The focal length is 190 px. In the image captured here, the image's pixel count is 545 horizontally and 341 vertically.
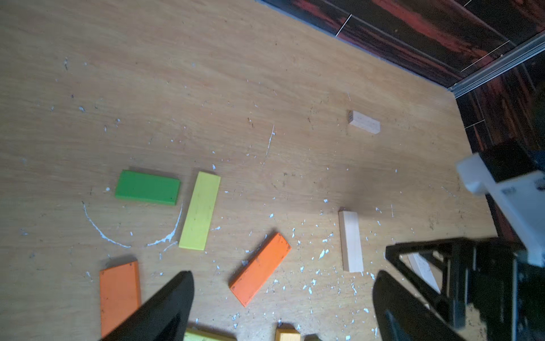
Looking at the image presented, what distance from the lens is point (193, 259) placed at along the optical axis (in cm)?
23.3

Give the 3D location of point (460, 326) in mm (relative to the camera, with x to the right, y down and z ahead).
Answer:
(140, 111, 147)

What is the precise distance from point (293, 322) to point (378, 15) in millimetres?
616

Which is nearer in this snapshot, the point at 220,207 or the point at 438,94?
the point at 220,207

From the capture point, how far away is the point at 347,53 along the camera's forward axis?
48.1 cm

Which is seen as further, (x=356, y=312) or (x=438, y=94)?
(x=438, y=94)

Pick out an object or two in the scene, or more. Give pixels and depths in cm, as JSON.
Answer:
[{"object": "orange plank", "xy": [260, 268], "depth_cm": 24.8}]

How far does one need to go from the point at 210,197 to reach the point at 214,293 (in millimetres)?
109

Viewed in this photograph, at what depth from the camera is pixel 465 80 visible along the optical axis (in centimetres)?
66.6

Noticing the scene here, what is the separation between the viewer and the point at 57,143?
0.212 m

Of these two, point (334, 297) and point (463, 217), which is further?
point (463, 217)

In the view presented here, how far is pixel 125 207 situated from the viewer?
22.1cm

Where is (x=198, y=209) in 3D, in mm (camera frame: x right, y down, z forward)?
(-100, 44, 238)

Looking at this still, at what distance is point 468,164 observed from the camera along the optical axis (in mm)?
170

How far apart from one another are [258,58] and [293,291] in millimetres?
377

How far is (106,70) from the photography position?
0.829 feet

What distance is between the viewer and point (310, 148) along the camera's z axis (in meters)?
0.351

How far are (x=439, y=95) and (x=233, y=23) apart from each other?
666 millimetres
